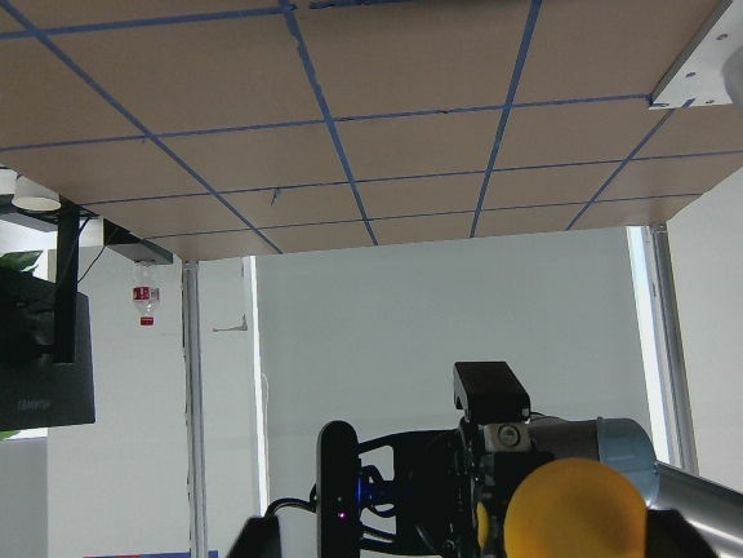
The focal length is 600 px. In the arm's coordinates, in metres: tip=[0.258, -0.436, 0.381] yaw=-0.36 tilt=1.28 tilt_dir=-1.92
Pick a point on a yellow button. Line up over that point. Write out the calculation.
Yellow button: pixel (574, 537)
Where the gripper would land: above the picture
Gap right in the picture ≈ 0.029 m
Gap up in the picture ≈ 0.005 m, after correcting for the viewing angle (in raw pixels, the point is below the landing spot)
Picture right, in the arm's axes = (cos(yaw), sin(yaw)) = (cos(-0.36), sin(-0.36)) = (0.936, -0.352)
Picture up, in the arm's axes = (-sin(yaw), cos(yaw)) = (0.352, 0.936)
Move = gap right × picture right + gap up × picture up = 0.029 × (0.936, -0.352) + 0.005 × (0.352, 0.936) = (0.029, -0.006) m
New position = tip + move = (0.258, -0.436) + (0.029, -0.006) = (0.287, -0.442) m
Length of the move = √(0.029² + (-0.006)²) = 0.030 m
Lined up before moving (within 0.02 m)? 0.030 ≥ 0.02, so no
